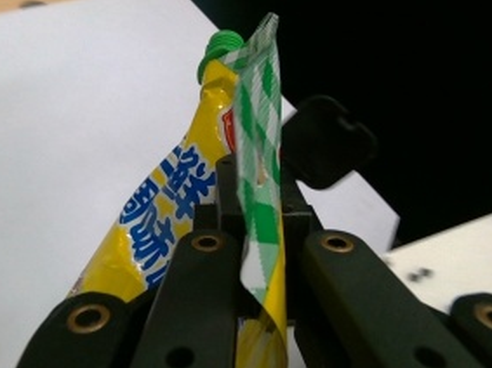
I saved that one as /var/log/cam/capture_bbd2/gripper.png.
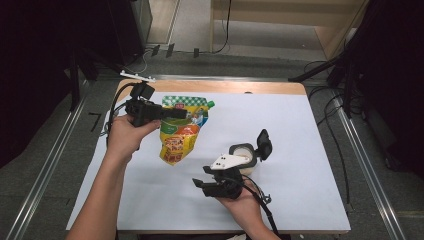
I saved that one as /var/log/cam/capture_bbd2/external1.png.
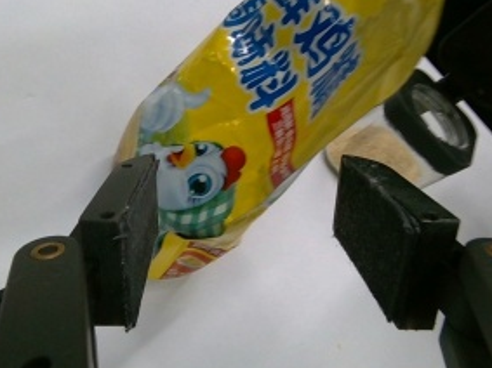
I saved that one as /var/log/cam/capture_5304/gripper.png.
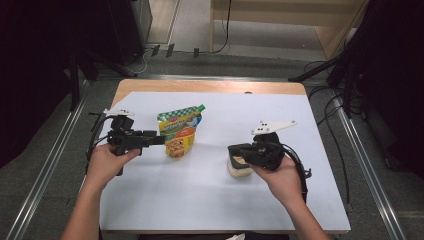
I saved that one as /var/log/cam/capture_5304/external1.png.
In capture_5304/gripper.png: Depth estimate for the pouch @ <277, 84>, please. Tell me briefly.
Approximately 14.4 centimetres.
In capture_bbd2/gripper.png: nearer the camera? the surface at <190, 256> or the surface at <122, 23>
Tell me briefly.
Looks like the surface at <190, 256>.
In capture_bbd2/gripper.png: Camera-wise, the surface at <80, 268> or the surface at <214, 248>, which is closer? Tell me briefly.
The surface at <214, 248> is closer.
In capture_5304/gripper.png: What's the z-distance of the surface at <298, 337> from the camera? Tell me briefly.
Close to 23.8 centimetres.
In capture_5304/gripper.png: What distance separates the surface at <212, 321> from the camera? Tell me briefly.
It's about 21.1 centimetres away.
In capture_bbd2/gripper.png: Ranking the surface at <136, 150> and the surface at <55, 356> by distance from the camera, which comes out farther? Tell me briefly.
The surface at <136, 150> lies farther out.
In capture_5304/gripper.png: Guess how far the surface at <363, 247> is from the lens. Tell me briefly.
Approximately 9.4 centimetres.
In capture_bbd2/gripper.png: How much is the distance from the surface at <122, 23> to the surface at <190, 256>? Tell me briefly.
My estimate is 45.7 centimetres.
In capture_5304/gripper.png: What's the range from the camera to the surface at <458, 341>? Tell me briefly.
It's about 7.2 centimetres away.
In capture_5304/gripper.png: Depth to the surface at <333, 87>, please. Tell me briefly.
That's 14.4 centimetres.
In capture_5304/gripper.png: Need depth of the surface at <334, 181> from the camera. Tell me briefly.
The surface at <334, 181> sits about 32.5 centimetres away.
